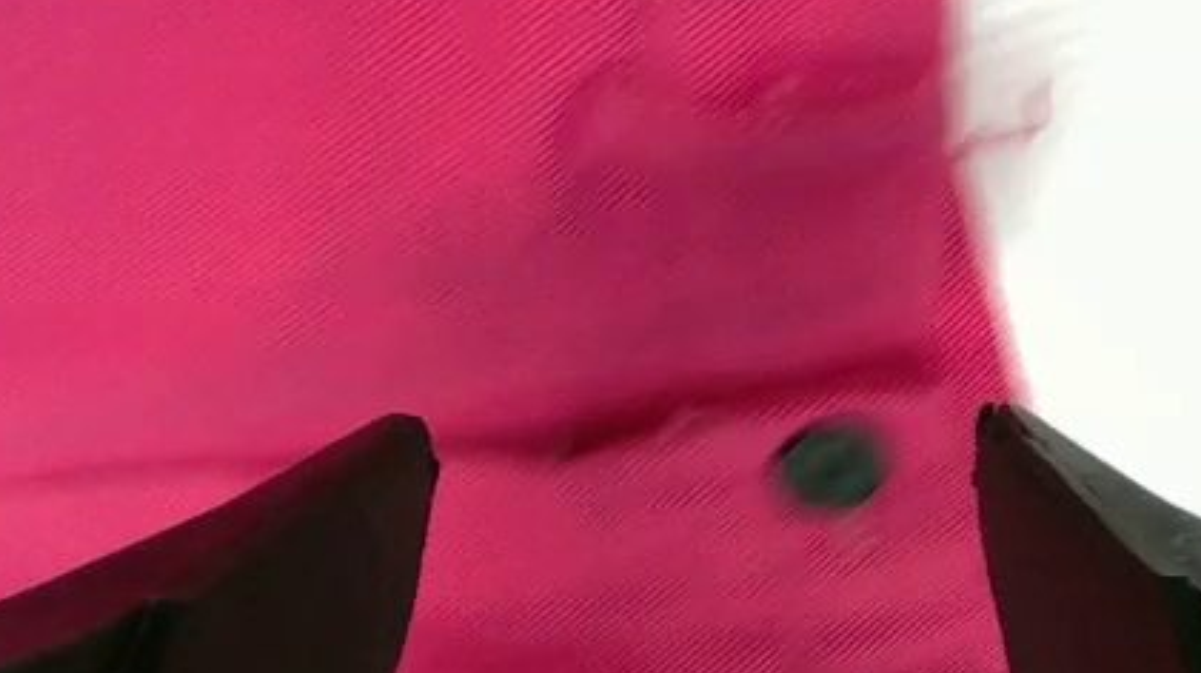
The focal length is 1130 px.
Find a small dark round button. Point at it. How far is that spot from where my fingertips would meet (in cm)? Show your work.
Where the fingertips would meet: at (701, 433), depth ≈ 14.9 cm
Small dark round button: at (825, 466), depth ≈ 20.6 cm
Ahead = object depth − fingertip depth = 20.6 − 14.9 = 5.7 cm
Right of the fingertips ≈ 2.1 cm
Down from the fingertips ≈ 1.3 cm
Total distance = √(ahead² + right² + down²) = √(5.7² + 2.1² + 1.3²) = 6.2 cm
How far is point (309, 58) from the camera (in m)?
0.19
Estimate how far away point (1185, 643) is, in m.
0.08
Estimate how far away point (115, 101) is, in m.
0.20
